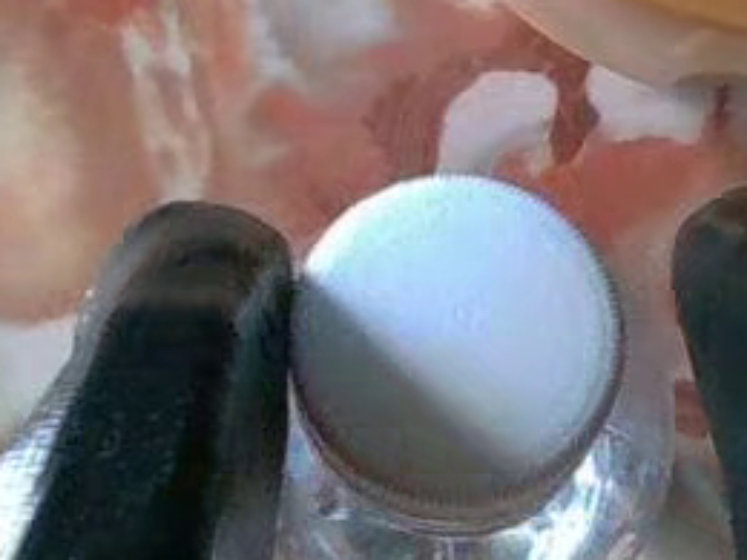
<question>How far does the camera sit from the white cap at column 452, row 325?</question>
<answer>9.6 cm.</answer>
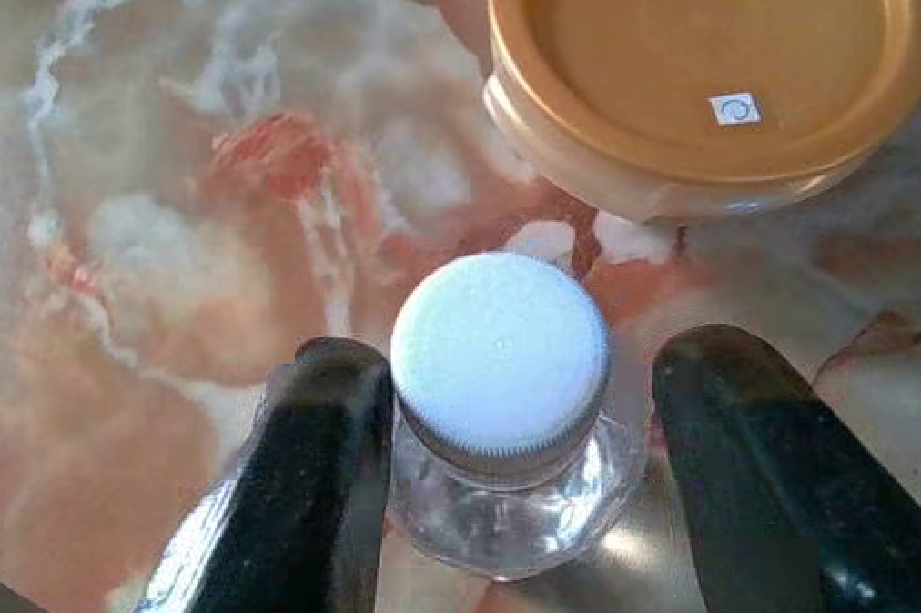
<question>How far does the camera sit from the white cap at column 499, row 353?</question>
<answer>9.6 cm.</answer>
